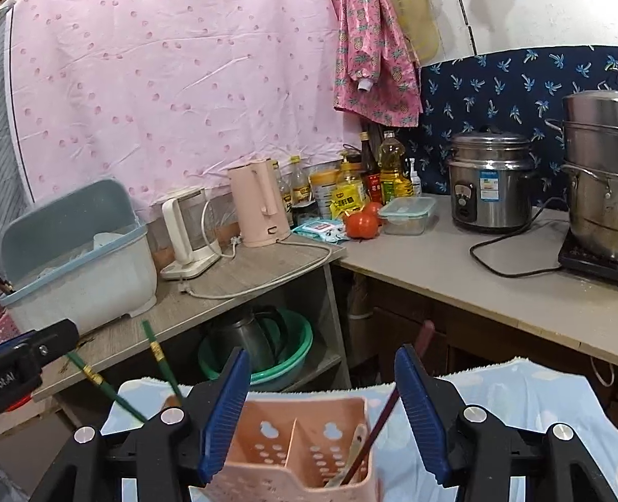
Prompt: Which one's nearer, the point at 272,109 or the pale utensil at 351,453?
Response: pale utensil at 351,453

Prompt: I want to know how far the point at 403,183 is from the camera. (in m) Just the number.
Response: 0.998

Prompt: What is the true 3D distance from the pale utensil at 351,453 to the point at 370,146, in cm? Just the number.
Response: 101.7

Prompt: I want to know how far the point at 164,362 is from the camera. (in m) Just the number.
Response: 0.256

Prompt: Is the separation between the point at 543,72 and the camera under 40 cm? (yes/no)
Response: no

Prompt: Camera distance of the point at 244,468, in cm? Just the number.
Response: 17.9

